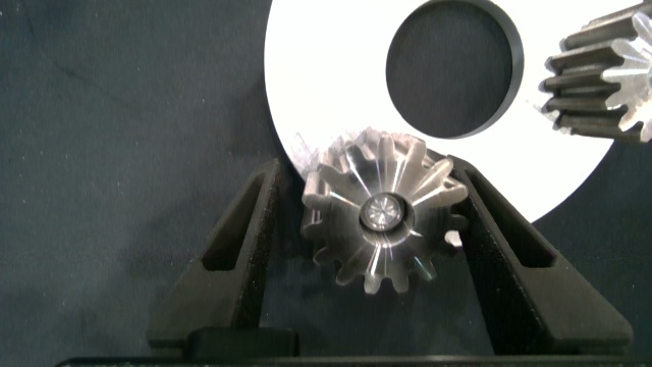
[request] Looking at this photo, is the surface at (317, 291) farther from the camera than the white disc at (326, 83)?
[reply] yes
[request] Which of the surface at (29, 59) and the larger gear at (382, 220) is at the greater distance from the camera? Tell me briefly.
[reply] My answer is the surface at (29, 59).
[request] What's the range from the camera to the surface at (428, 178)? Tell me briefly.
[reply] Estimated at 9.5 centimeters.
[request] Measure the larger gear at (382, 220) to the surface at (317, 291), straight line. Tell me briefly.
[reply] About 6.3 centimeters.
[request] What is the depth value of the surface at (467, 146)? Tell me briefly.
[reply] The surface at (467, 146) sits about 12.3 centimeters away.
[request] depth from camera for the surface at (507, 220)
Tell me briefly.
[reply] 9.2 centimeters or so.
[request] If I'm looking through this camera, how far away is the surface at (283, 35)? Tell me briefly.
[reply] 11.5 centimeters or so.
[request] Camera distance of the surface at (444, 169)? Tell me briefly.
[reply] Looks like 9.6 centimeters.
